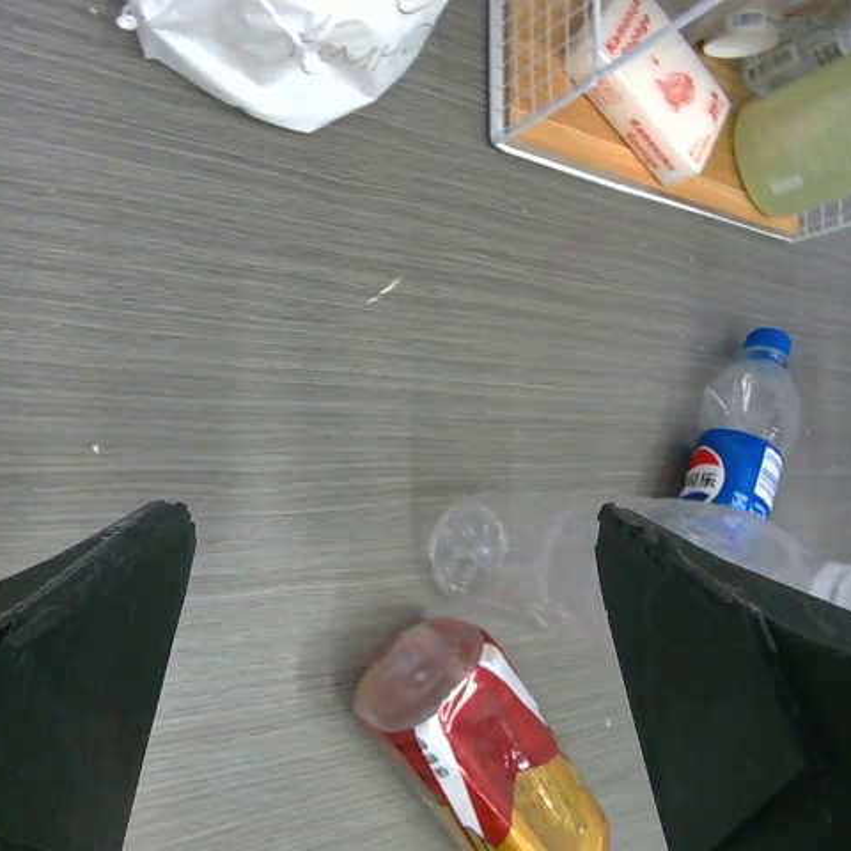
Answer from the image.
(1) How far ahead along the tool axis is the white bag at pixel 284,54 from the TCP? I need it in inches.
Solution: 8.0 inches ahead.
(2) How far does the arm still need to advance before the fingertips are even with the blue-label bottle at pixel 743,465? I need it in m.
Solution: Roughly 0.173 meters ahead of the tips.
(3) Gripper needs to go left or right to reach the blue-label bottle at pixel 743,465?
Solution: Right, that's it.
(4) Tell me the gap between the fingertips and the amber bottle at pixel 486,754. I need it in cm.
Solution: I estimate 19.6 centimeters.
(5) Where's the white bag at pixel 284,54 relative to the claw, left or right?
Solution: My answer: left.
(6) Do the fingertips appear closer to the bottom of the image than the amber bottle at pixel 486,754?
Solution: No.
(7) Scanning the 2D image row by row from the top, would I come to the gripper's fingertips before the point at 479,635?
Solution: Yes.
